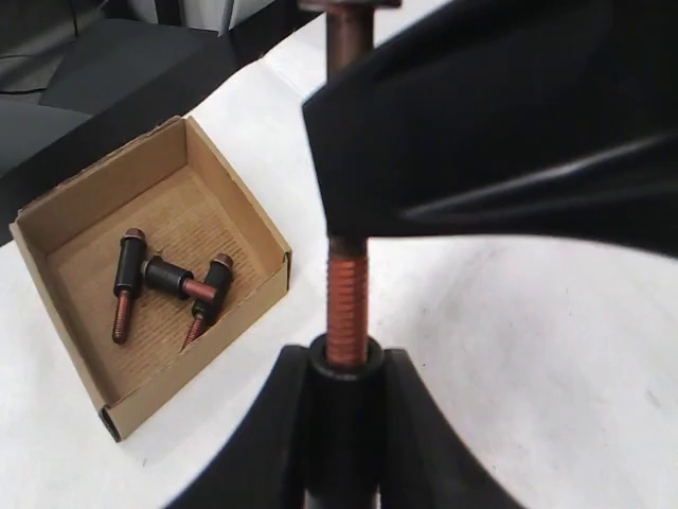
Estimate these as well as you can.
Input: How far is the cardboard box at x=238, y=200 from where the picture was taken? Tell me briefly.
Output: From where the picture was taken, the cardboard box at x=238, y=200 is about 37.9cm away.
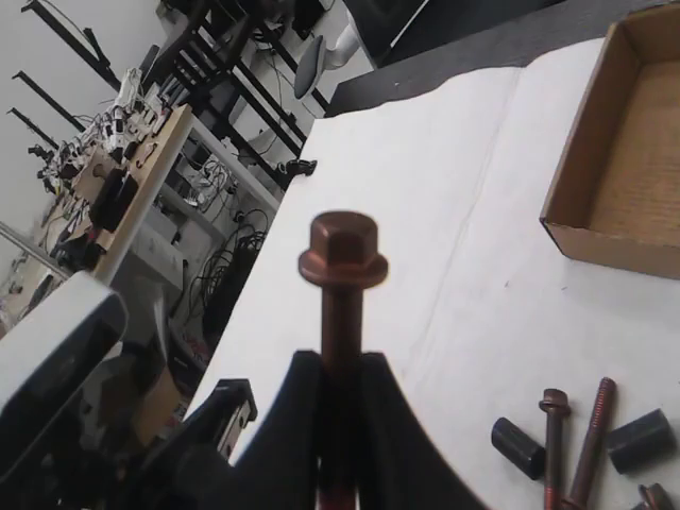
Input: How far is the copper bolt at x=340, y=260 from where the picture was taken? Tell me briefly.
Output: From where the picture was taken, the copper bolt at x=340, y=260 is about 9.5cm away.
